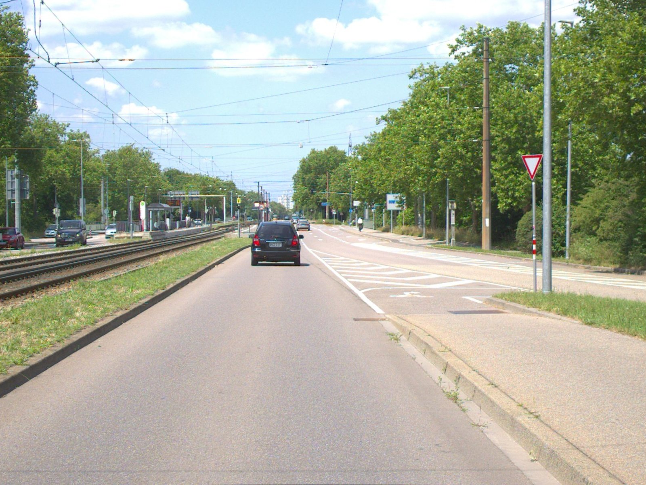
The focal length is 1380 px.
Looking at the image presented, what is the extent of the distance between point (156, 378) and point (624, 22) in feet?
114

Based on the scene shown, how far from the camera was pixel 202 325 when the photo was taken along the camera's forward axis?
64.8 ft

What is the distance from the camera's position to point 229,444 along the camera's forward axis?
369 inches

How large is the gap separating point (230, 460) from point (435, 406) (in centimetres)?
303

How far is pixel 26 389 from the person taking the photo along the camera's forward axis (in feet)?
40.4

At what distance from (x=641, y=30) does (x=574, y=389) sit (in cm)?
3273

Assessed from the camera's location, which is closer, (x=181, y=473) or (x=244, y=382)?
(x=181, y=473)

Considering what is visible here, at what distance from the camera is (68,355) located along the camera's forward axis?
1466 centimetres

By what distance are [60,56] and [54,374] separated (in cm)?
2337

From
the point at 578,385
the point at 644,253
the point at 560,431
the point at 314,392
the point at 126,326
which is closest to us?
the point at 560,431

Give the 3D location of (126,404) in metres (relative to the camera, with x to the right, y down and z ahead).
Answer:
(-1.61, 1.32, 11.33)

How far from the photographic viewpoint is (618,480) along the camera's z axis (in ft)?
24.4

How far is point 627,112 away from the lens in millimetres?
45295

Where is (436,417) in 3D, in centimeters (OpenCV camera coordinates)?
(88, 135, 1075)

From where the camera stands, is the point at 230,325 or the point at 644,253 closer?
the point at 230,325

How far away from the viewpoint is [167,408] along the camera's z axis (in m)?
11.1

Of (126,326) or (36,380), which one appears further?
(126,326)

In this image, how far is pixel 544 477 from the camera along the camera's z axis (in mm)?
8277

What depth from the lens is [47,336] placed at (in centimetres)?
1582

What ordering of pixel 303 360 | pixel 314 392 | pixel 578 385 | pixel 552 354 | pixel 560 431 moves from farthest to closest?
1. pixel 303 360
2. pixel 552 354
3. pixel 314 392
4. pixel 578 385
5. pixel 560 431

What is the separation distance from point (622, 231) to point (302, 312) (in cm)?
3318

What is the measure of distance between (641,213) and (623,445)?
4413 centimetres

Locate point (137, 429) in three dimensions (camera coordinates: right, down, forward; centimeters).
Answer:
(-134, 135, 1001)
